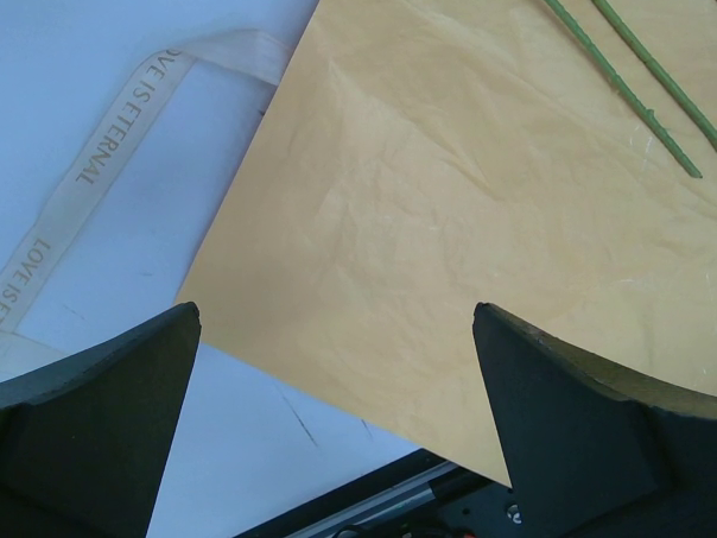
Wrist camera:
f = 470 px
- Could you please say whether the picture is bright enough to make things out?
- Yes, it's bright enough.
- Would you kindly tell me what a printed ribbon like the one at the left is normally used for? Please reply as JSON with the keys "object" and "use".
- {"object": "ribbon", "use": "tying and decorating gifts or bouquets"}
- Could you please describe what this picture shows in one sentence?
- Two dark gripper fingers reach over a white surface holding a sheet of tan wrapping paper, a pale ribbon with printed lettering and some green stems.
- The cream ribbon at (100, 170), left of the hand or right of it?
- Left
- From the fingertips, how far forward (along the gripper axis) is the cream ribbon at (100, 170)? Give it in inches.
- 5.4 inches
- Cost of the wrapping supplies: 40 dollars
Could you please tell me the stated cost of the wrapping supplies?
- 40 dollars
